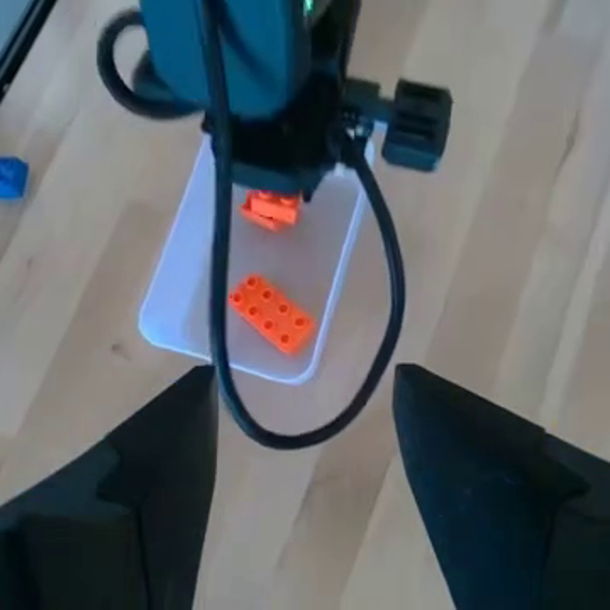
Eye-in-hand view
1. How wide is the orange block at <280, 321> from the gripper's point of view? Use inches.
Best guess: 1.2 inches.
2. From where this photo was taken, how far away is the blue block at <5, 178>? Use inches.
Roughly 19.8 inches.
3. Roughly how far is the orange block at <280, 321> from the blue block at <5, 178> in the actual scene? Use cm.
Approximately 29.2 centimeters.
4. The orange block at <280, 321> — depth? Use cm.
I'd estimate 41.2 centimeters.
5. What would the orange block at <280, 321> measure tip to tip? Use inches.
My estimate is 2.6 inches.
